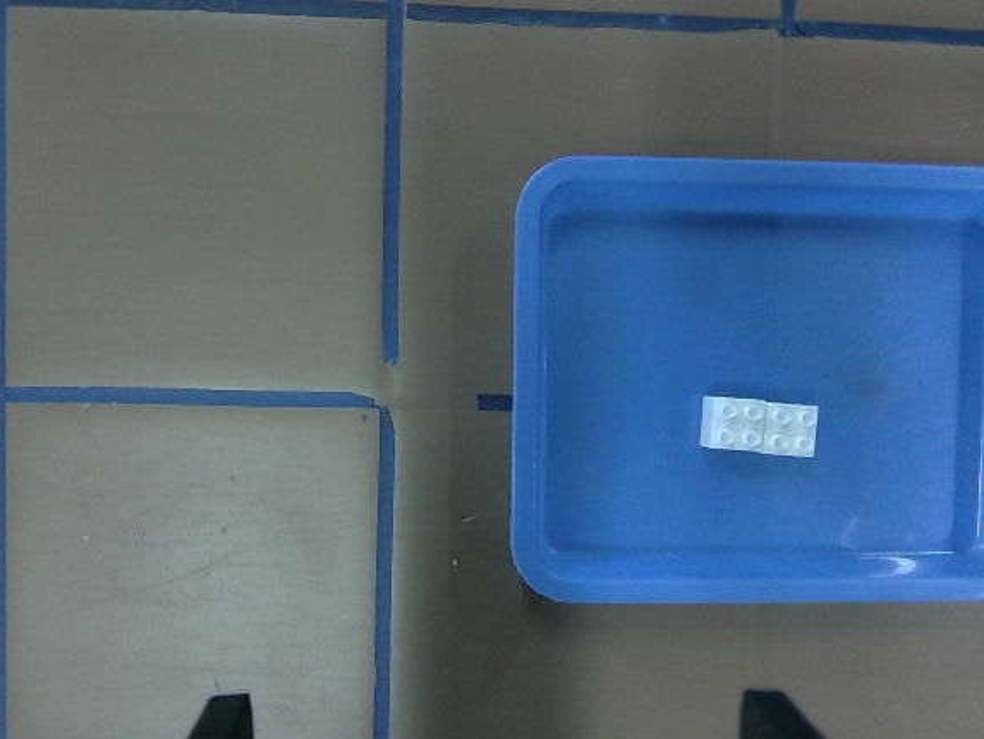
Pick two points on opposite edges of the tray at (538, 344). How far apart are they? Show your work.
Physical size: about 25.9 cm
Edges: (747, 160), (747, 602)
Size in pixels = 602 - 160 = 442 px
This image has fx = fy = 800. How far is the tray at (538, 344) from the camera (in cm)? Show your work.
Distance from the camera = focal length * physical size / size in pixels = 800 * 25.9 / 442 = 46.9 cm
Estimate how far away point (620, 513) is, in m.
0.511
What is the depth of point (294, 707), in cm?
51.0
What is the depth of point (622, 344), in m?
0.497
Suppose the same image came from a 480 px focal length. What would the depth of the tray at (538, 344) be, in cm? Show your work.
Distance from the camera = focal length * physical size / size in pixels = 480 * 25.9 / 442 = 28.1 cm
